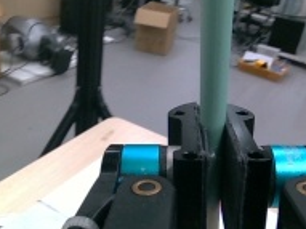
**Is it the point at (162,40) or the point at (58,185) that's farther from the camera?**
The point at (162,40) is deeper.

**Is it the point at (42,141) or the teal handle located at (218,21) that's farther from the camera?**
The point at (42,141) is deeper.

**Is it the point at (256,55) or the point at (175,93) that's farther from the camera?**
The point at (256,55) is deeper.

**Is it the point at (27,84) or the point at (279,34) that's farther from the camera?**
The point at (279,34) is deeper.

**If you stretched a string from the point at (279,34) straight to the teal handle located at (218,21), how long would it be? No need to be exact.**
The distance is about 12 feet.

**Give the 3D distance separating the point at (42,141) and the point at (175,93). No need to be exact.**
I'd say 3 feet.

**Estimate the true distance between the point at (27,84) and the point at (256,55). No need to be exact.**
My estimate is 6 feet.

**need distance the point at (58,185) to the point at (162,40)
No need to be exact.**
Close to 8 feet.

